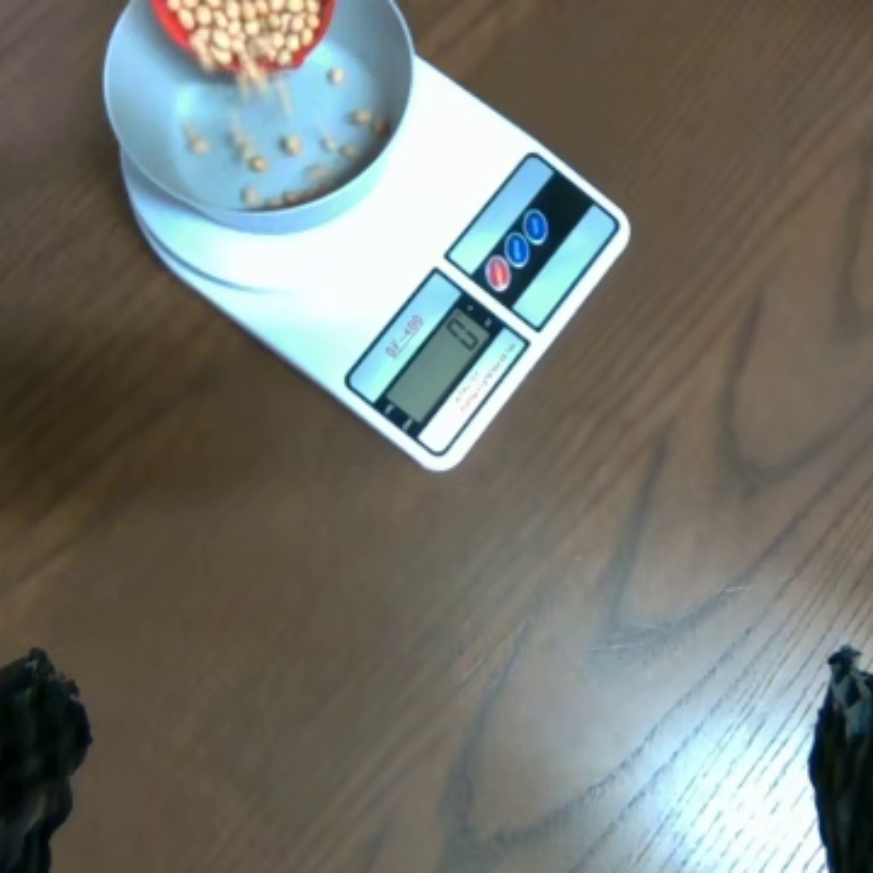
What's the remaining forward stroke to the white scale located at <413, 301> (m)? Return JSON.
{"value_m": 0.274}
Looking down from my wrist, is the white scale off to my left? Return JSON.
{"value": true}
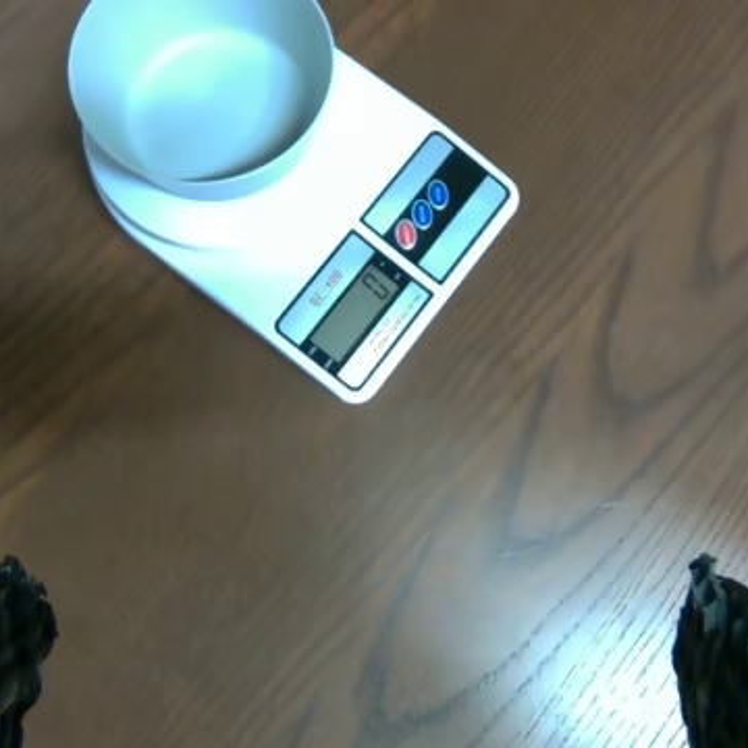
What's the remaining forward stroke to the white scale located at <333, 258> (m)? Return JSON.
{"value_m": 0.274}
Looking down from my wrist, is the white scale off to my left? Return JSON.
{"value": true}
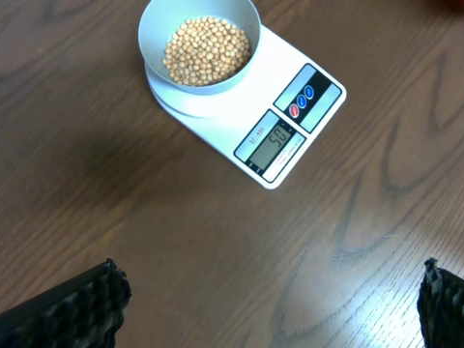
What's the remaining forward stroke to the bowl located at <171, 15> (m)? Return JSON.
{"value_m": 0.305}
Looking down from my wrist, is the scale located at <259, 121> off to my left? Return JSON.
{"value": true}
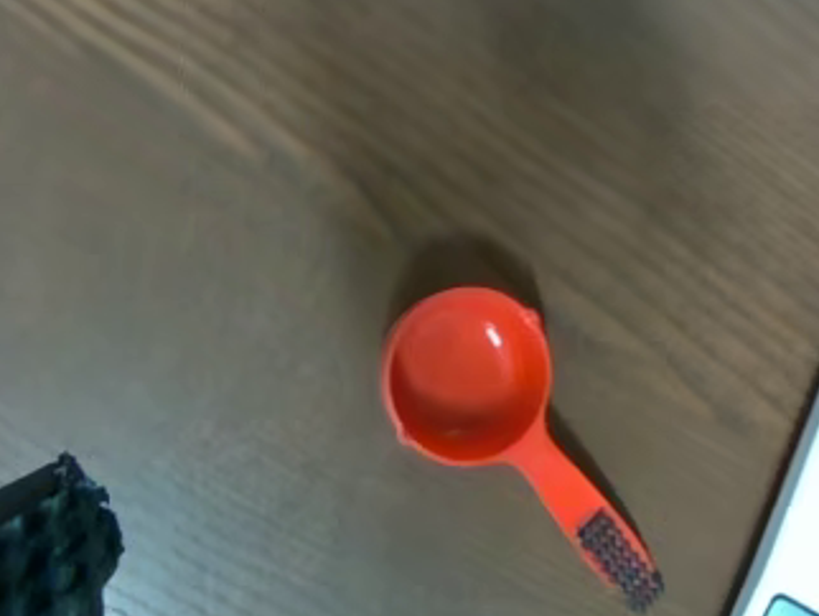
What's the remaining forward stroke to the scoop located at <466, 344> (m)? Return JSON.
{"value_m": 0.202}
Looking down from my wrist, is the scoop located at <466, 344> off to my left? Return JSON.
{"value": true}
